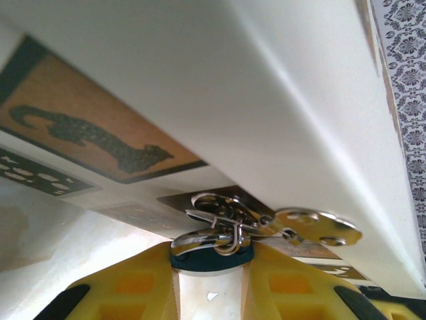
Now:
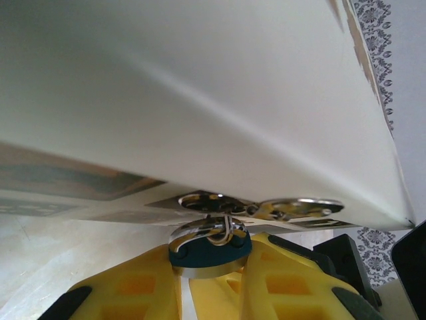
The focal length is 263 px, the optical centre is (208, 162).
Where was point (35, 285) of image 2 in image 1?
[79, 234]
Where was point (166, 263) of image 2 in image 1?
on the gripper
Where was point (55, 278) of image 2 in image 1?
[98, 227]
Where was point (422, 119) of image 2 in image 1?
out of view
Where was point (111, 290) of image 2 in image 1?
on the gripper
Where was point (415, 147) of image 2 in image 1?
out of view
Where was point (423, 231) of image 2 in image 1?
out of view
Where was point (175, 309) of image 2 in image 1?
on the gripper
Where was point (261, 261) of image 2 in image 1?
on the gripper
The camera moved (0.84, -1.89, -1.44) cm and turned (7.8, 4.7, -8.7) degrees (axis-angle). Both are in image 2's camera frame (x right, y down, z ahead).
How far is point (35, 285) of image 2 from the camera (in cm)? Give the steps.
In image 1: (79, 234)
Lens distortion: small
Corrected for the turn = (79, 234) rotated by (-7.8, -4.7, 8.7) degrees = (31, 254)
Disparity in y = 254 − 285 = -31 px
Pixels from centre = 254 − 162 = 92 px
Depth = (focal length × move down − pixels from centre × move ahead) / disparity = (263 × (-1.89) − 92 × (-1.44)) / (-31) = (-497.07 − (-132.48)) / (-31) = -364.59 / (-31) = 11.8 cm
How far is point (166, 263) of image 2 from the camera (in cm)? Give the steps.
In image 1: it moves with the camera, so can't triangulate
Estimated depth ≈ 7.5 cm
